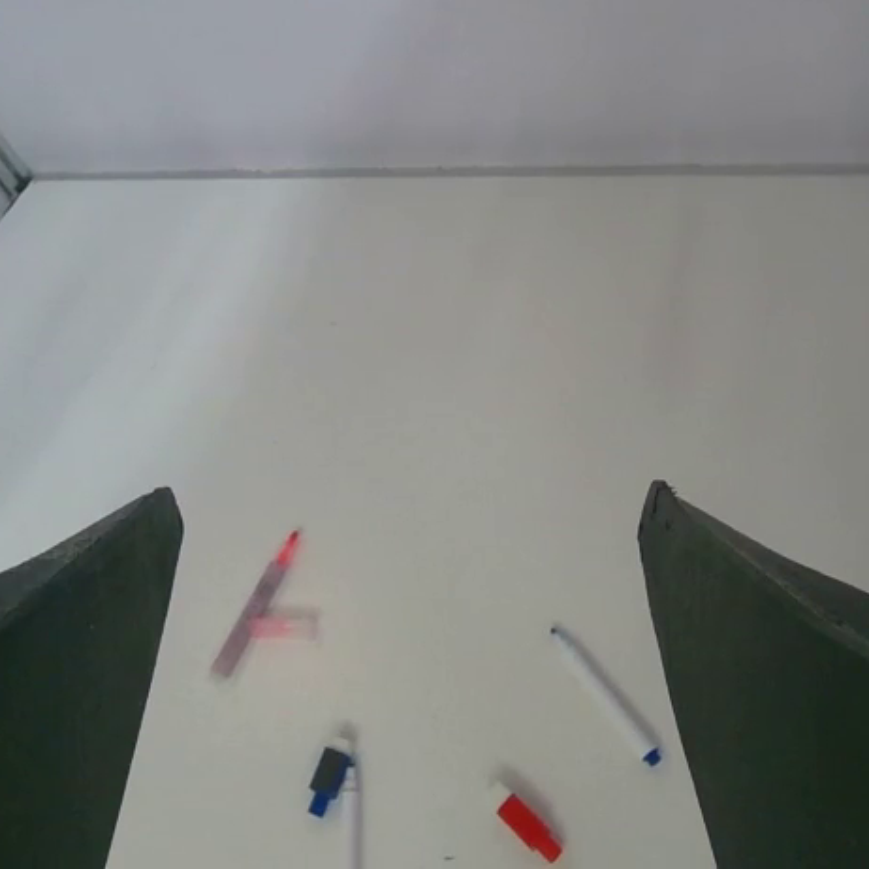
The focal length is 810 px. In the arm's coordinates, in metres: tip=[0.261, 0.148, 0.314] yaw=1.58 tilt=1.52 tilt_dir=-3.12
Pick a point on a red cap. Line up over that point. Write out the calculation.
Red cap: at (518, 813)
Going straight down, the gripper lands at: (575, 816)
Offset right in the picture ≈ -0.026 m
Offset up in the picture ≈ 0.000 m
Picture right, in the arm's axes = (cos(yaw), sin(yaw)) = (cos(1.58), sin(1.58)) = (-0.009, 1.000)
Picture up, in the arm's axes = (-sin(yaw), cos(yaw)) = (-1.000, -0.009)
Move = offset right × picture right + offset up × picture up = -0.026 × (-0.009, 1.000) + 0.000 × (-1.000, -0.009) = (0.000, -0.026) m
New position = tip + move = (0.261, 0.148) + (0.000, -0.026) = (0.261, 0.122) m
Distance to move = √(0.000² + (-0.026)²) = 0.026 m
Lined up before the move (within 0.02 m)? 0.026 ≥ 0.02, so no
